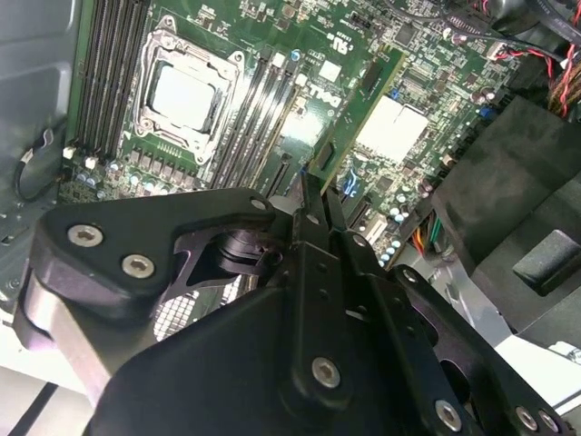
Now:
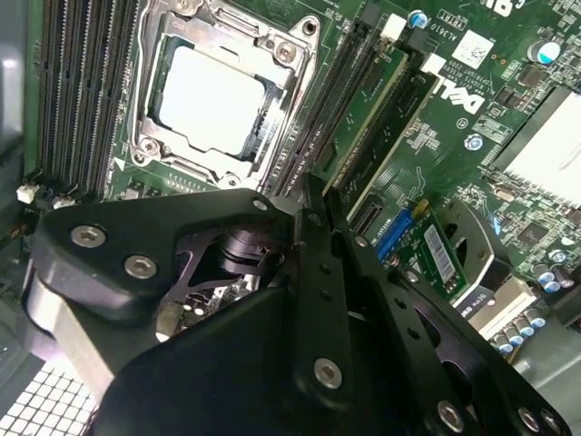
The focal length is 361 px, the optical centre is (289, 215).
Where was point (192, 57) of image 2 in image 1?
[172, 72]
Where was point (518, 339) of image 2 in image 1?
[386, 256]
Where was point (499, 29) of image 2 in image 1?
[342, 60]
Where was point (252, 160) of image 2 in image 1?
[209, 133]
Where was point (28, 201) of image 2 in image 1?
[69, 157]
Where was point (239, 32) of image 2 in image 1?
[198, 59]
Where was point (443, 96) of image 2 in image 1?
[317, 97]
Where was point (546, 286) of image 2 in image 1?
[395, 218]
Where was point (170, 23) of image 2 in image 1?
[159, 52]
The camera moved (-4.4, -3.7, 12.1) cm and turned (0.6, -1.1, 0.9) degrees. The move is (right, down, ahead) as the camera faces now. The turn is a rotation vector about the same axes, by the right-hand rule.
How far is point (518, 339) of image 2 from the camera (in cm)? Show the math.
In image 1: (386, 256)
Lens distortion: small
Without the rotation = (386, 256) rotated by (-0.6, 1.1, -0.9) degrees = (394, 258)
Parallax in x = 394 - 518 = -124 px
Pixels from centre = 394 - 289 = 105 px
Depth = (focal length * move right - pixels from centre * move ahead) / parallax = (361 * (-4.4) - 105 * 12.1) / (-124) = (-1588.4 - 1270.5) / (-124) = -2858.9 / (-124) = 23.1 cm
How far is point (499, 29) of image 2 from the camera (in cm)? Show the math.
In image 1: (342, 60)
Lens distortion: small
Without the rotation = (342, 60) rotated by (-0.6, 1.1, -0.9) degrees = (346, 63)
Parallax in x = 346 - 499 = -153 px
Pixels from centre = 346 - 289 = 57 px
Depth = (focal length * move right - pixels from centre * move ahead) / parallax = (361 * (-4.4) - 57 * 12.1) / (-153) = (-1588.4 - 689.7) / (-153) = -2278.1 / (-153) = 14.9 cm
